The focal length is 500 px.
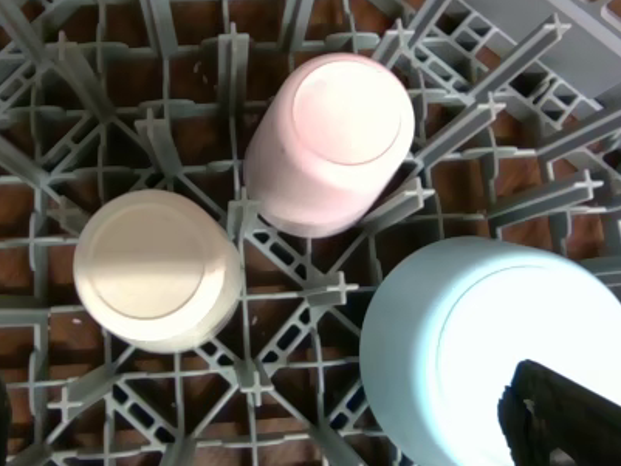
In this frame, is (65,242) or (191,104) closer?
(65,242)

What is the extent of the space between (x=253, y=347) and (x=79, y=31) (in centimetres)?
22.1

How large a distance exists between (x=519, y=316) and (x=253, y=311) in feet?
0.457

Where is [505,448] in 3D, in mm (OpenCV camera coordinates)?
(74, 83, 205)

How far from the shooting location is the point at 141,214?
18.6 centimetres

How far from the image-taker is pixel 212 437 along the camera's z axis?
27.3 cm

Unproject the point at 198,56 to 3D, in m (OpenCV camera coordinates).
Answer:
(-0.070, -0.110, 0.305)

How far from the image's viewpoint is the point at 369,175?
206mm

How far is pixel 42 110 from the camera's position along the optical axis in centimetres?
27.2

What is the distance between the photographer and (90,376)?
0.227 m

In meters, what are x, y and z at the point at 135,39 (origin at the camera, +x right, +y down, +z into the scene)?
(-0.109, -0.121, 0.300)

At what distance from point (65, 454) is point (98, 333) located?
6.4cm

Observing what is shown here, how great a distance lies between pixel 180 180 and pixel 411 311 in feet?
0.481

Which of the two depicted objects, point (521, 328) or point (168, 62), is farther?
point (168, 62)

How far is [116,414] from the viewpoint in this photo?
0.869 feet

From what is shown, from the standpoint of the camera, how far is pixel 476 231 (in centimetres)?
31.6

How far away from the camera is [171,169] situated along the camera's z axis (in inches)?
10.54

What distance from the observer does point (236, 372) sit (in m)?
0.265

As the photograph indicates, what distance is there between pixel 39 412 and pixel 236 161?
0.173 meters

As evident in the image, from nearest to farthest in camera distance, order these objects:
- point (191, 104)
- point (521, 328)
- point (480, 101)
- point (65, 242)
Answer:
point (521, 328) < point (65, 242) < point (191, 104) < point (480, 101)

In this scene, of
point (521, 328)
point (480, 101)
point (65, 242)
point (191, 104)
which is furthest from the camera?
point (480, 101)

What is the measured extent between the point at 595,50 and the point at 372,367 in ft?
0.720
